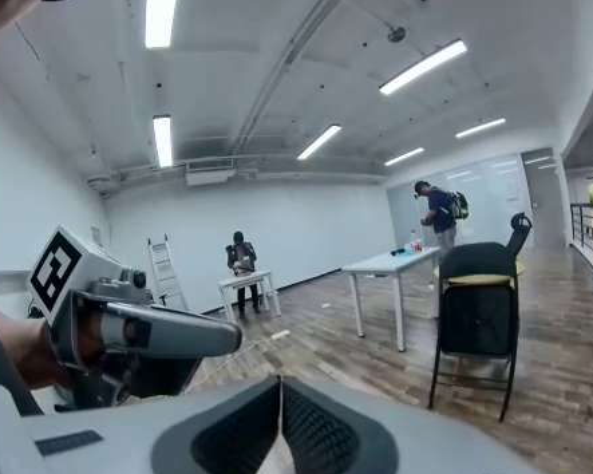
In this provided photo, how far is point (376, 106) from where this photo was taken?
4116 mm

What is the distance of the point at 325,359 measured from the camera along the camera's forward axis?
1608 millimetres

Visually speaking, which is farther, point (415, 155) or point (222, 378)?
point (415, 155)

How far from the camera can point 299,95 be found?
344.2 centimetres

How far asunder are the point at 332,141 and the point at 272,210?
2567 millimetres

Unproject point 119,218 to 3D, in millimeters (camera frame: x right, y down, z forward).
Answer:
(-3685, -545, 3424)

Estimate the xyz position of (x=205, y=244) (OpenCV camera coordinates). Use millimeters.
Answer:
(-1969, 115, 4122)

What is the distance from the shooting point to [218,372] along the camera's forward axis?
1637 millimetres

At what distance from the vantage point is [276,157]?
4.584 m

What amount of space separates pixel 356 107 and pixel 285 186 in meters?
2.475

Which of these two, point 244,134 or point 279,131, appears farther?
point 279,131

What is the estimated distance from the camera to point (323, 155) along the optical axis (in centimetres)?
527.5

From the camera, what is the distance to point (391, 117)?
459.4 centimetres

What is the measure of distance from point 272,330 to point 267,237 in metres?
2.577

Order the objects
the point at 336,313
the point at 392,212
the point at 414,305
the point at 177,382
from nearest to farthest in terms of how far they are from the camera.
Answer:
1. the point at 177,382
2. the point at 414,305
3. the point at 336,313
4. the point at 392,212

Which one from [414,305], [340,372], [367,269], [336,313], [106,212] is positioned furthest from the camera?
[106,212]

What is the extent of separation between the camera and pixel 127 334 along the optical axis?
10.9cm

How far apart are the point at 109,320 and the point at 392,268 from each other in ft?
5.340

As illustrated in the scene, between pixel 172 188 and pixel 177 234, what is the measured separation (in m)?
1.079

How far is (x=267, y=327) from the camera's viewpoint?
104.58 inches

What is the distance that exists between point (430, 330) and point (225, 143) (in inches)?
180.96

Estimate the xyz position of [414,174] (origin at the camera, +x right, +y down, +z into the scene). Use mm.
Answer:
(3692, -2066, 5953)

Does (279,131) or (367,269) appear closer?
(367,269)
